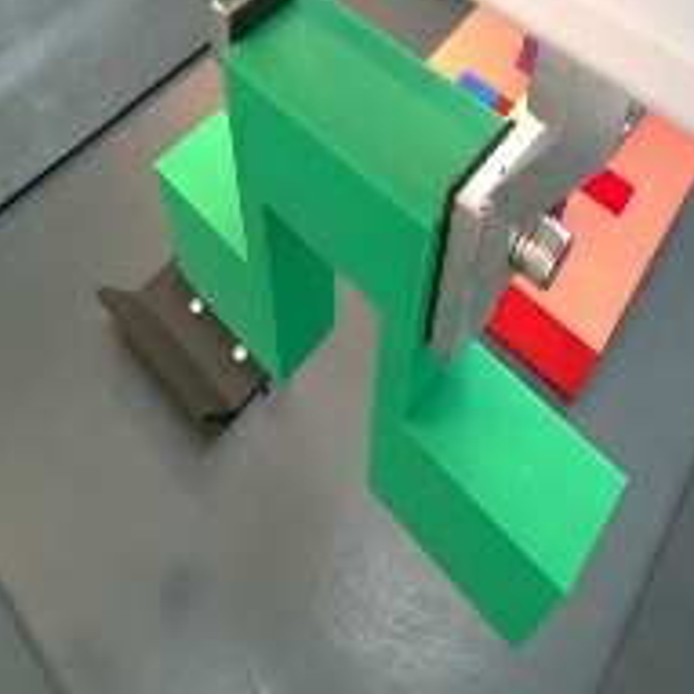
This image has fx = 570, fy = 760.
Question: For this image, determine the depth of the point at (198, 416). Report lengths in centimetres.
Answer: 37.9 cm, roughly.

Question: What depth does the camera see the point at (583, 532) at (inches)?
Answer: Around 5.6 in.

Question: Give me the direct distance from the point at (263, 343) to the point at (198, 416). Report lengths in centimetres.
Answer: About 19.4 cm, straight-line.

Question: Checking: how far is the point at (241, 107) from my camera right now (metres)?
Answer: 0.137 m from the camera.

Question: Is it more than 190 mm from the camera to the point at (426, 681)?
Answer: yes

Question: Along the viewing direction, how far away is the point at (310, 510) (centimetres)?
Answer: Maybe 39.3 cm.

